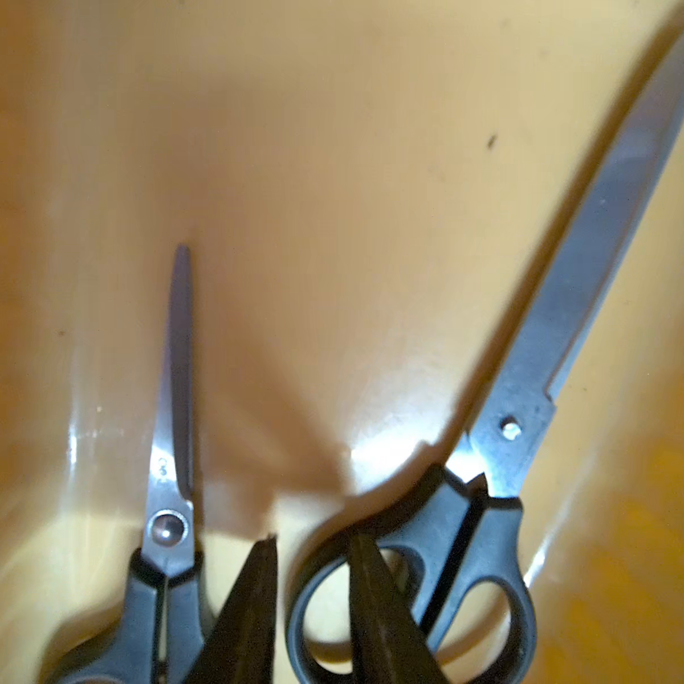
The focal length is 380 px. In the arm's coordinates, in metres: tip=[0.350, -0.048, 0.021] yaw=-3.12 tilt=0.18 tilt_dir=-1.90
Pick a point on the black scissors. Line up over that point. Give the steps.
Black scissors: at (452, 523)
Where the gripper would land: (312, 528)
Error right in the picture ≈ 0.036 m
Error up in the picture ≈ 0.004 m
Picture right, in the arm's axes = (cos(yaw), sin(yaw)) = (cos(-3.12), sin(-3.12)) = (-1.000, -0.022)
Picture up, in the arm's axes = (-sin(yaw), cos(yaw)) = (0.022, -1.000)
Move = error right × picture right + error up × picture up = 0.036 × (-1.000, -0.022) + 0.004 × (0.022, -1.000) = (-0.036, -0.005) m
Target = tip + move = (0.350, -0.048) + (-0.036, -0.005) = (0.314, -0.053) m
Length of the move = √((-0.036)² + (-0.005)²) = 0.036 m
Lined up to begin with (within 0.02 m)? 0.036 ≥ 0.02, so no
